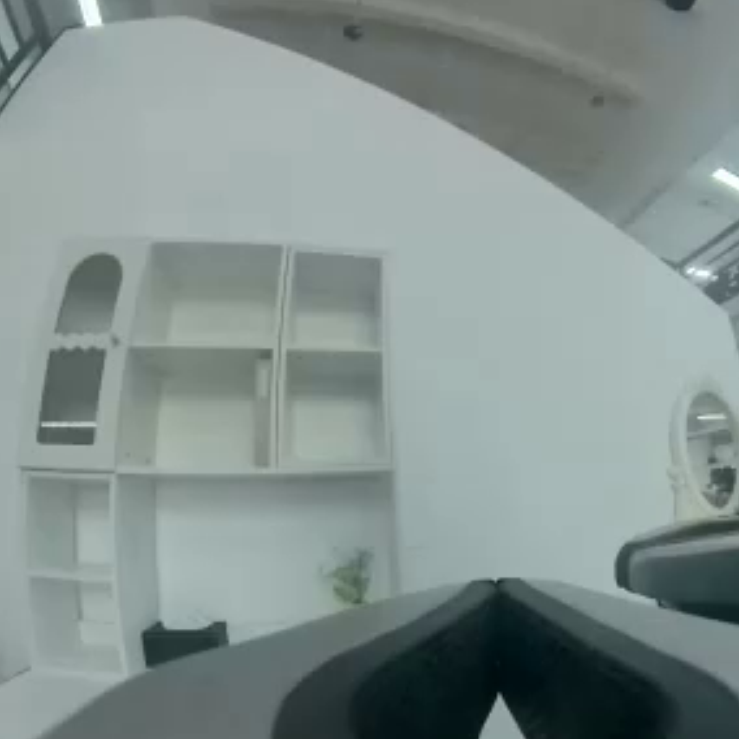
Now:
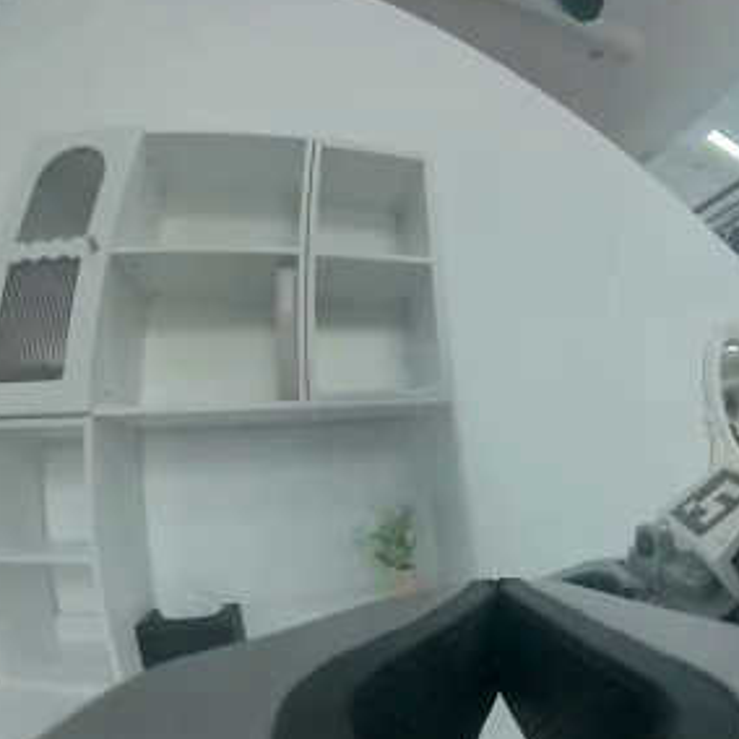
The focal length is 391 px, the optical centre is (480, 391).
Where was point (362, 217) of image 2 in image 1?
[337, 300]
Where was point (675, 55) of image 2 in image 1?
[673, 99]
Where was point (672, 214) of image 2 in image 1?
[649, 274]
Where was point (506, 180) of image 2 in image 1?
[473, 257]
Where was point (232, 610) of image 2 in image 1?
[219, 626]
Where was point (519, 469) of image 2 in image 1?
[469, 521]
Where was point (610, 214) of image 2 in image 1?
[577, 279]
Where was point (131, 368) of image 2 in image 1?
[147, 431]
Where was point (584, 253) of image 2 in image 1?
[546, 320]
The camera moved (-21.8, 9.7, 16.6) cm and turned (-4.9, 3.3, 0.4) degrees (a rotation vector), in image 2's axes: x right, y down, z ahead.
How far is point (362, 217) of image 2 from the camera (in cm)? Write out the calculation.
In image 1: (337, 300)
Lens distortion: too large to triangulate
Depth by eye ≈ 107.9 cm
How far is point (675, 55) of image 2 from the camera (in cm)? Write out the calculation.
In image 1: (673, 99)
Lens distortion: too large to triangulate
Depth by eye ≈ 405.1 cm
